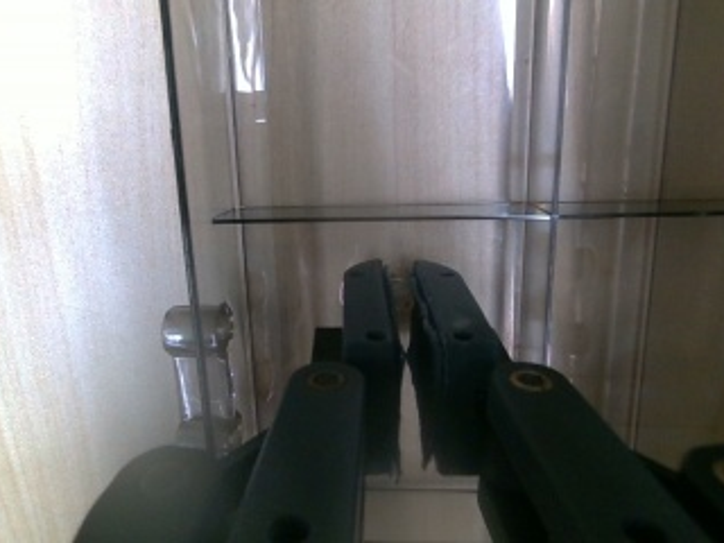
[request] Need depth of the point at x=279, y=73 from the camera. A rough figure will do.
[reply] 10 centimeters.
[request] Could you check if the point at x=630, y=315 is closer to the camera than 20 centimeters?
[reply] Yes.
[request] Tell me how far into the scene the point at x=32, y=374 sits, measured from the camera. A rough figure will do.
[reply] 12 centimeters.
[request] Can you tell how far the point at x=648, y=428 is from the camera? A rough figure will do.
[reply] 12 centimeters.
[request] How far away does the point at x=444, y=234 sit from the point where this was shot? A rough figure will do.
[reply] 11 centimeters.
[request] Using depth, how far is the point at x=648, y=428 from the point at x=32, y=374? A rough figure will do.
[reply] 15 centimeters.
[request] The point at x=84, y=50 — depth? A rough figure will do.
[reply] 11 centimeters.
